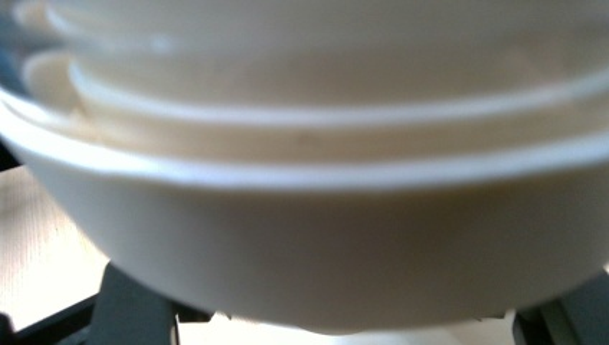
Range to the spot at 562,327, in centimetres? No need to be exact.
5 centimetres
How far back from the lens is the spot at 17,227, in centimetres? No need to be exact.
28 centimetres
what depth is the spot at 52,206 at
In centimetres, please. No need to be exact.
30 centimetres
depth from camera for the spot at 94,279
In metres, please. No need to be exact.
0.23 metres
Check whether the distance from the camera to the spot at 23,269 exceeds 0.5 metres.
nope
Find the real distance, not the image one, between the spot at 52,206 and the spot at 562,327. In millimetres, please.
380 millimetres
